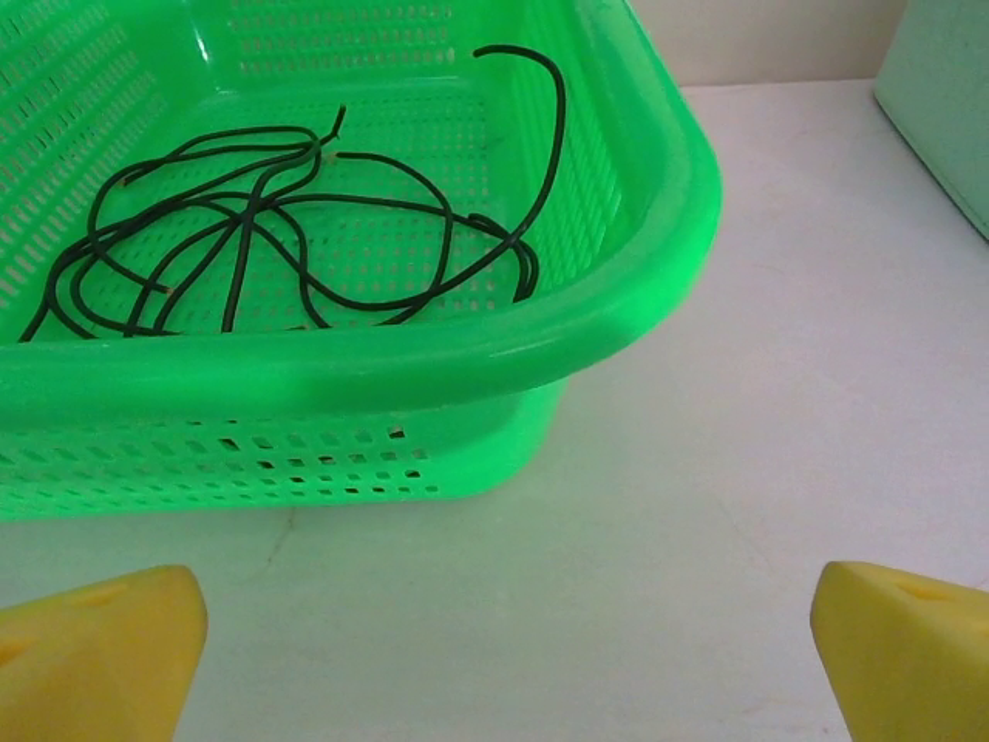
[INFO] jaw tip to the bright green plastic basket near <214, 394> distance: 55 millimetres
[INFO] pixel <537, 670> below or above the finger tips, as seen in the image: below
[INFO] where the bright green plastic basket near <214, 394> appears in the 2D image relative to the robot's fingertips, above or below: above
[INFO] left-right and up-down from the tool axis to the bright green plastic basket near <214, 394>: 46 millimetres left, 27 millimetres up
